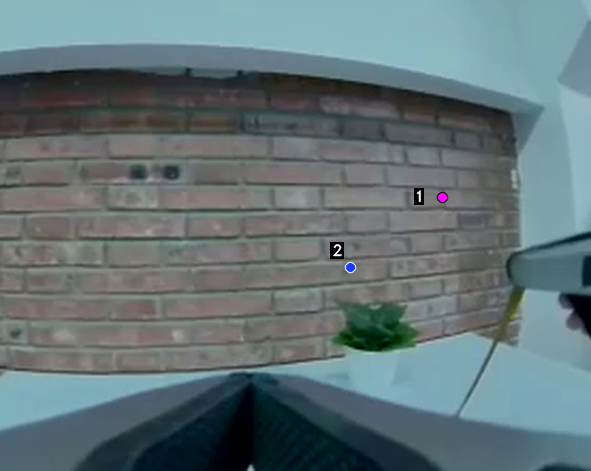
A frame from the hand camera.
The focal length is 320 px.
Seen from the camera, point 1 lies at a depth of 86.7 centimeters.
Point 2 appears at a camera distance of 77.7 centimeters.
